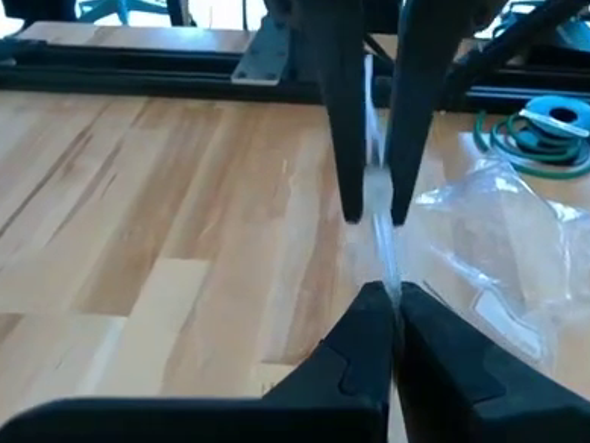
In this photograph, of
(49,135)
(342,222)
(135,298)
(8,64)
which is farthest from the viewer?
(8,64)

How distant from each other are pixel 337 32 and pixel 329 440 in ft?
0.375

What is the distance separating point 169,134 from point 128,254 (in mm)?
157

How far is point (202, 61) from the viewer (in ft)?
1.837

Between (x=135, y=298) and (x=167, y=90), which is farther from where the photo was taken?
(x=167, y=90)

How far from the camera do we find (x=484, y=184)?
0.407 metres

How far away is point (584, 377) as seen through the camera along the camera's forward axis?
10.98 inches

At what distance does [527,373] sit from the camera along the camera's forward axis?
0.205 ft

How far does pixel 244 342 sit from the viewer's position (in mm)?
314

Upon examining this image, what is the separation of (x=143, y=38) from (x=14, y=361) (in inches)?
17.31

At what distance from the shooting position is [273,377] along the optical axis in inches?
11.61

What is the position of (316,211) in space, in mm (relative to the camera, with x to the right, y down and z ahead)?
(18, -8, 399)

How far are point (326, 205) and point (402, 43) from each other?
0.280 metres

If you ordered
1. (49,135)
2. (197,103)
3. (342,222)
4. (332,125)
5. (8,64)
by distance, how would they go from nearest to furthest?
(332,125)
(342,222)
(49,135)
(197,103)
(8,64)

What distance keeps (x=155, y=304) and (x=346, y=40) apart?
26.0 centimetres

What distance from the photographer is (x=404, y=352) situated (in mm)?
86

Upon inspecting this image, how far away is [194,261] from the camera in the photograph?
36.7 centimetres

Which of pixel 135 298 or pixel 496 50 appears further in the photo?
pixel 496 50

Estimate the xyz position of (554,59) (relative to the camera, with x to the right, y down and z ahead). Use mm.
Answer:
(286, -179, 515)

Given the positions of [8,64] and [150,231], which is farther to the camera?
[8,64]

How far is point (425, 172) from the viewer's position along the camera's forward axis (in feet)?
1.421

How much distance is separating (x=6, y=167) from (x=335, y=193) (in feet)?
0.966

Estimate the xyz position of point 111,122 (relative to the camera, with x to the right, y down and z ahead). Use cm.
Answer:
(-18.2, -9.9, 50.8)
